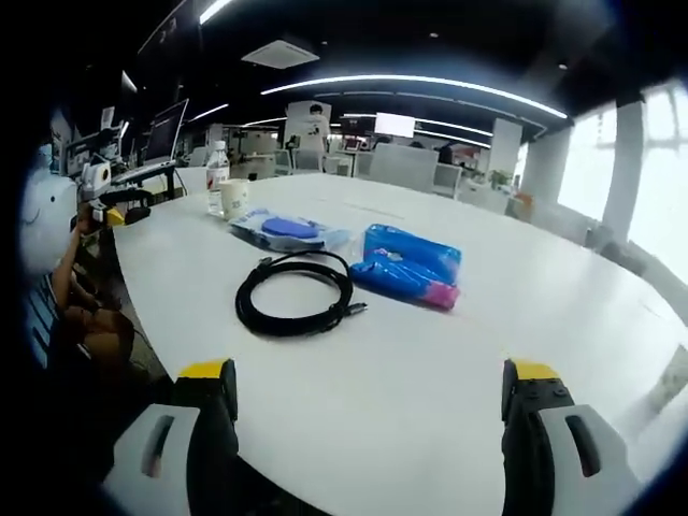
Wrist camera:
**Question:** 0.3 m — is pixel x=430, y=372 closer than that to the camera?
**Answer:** Yes

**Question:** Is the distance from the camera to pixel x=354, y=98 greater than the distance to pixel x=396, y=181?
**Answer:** Yes

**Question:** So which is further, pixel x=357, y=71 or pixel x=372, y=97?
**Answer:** pixel x=372, y=97

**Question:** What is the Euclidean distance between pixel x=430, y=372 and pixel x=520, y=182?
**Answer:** It comes to 6.38 m.

